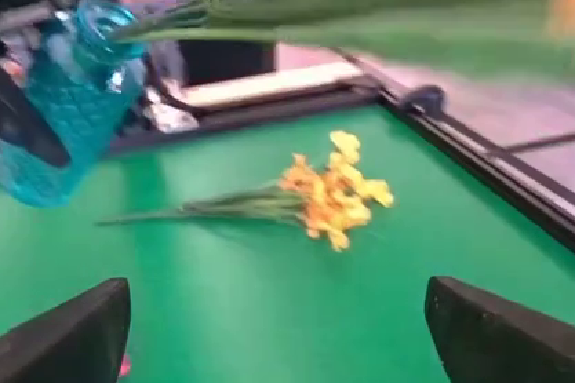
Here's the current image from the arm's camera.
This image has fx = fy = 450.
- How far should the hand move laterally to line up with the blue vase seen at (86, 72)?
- Roughly 7.9 cm to the left for the blue vase seen at (86, 72).
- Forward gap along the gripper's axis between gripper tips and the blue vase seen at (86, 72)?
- About 12.9 cm along the axis.
